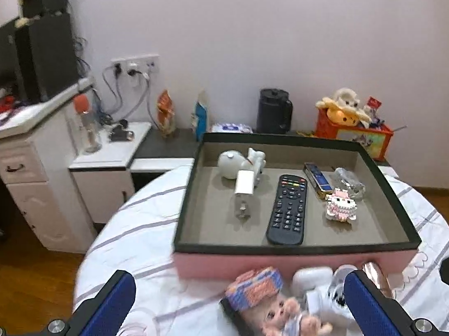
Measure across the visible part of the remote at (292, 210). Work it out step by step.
Real size ≈ 4.5 cm
Endpoints: (272, 209), (305, 211)
Size in the image = √((305 − 272)² + (211 − 209)²) = 33 px
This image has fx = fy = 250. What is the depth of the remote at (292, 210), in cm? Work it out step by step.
Distance from the camera = focal length × real size ÷ size in the image = 250 × 4.5 ÷ 33 = 34.1 cm
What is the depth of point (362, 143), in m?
1.030
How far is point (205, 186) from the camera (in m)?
0.386
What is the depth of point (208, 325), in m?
0.227
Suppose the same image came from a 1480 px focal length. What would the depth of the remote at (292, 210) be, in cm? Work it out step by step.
Distance from the camera = focal length × real size ÷ size in the image = 1480 × 4.5 ÷ 33 = 201.8 cm
